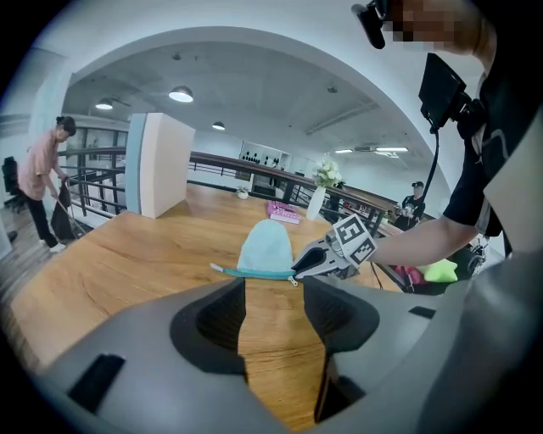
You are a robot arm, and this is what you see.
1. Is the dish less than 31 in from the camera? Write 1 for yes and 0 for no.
no dish in this image
